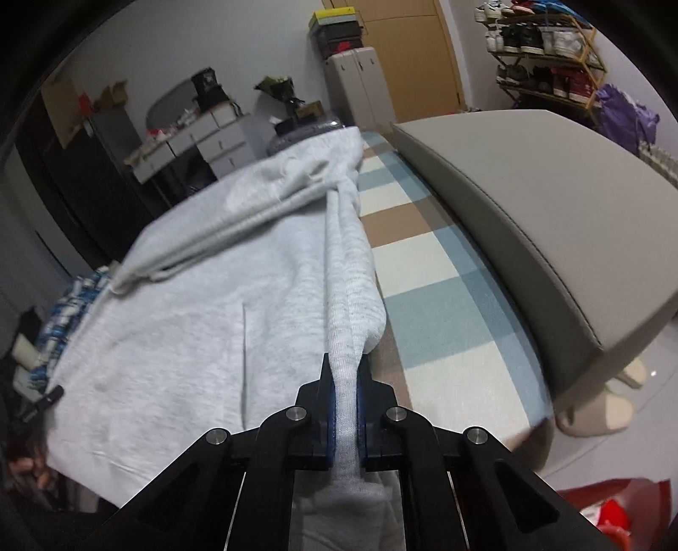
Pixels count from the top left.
> dist the checked bed cover at (440, 305) to the point at (344, 83)?
166.2 centimeters
> Looking at this photo, would you say the point at (396, 285) is nearer to the camera than the point at (221, 285)? Answer yes or no.
Yes
> depth of the point at (159, 118)
135.7 centimeters
> The point at (369, 228) or the point at (401, 353), which one's closer?
The point at (401, 353)
> At what distance from the camera does the point at (344, 83) appear?
121.2 centimeters
> How far off is the point at (159, 118) from the point at (401, 353)?
245.4 centimeters
> Checking: how far is the checked bed cover at (440, 305) from my camera right now?
18.7 centimeters
> how far between the point at (486, 230) and the point at (369, 228)
12.4 centimeters
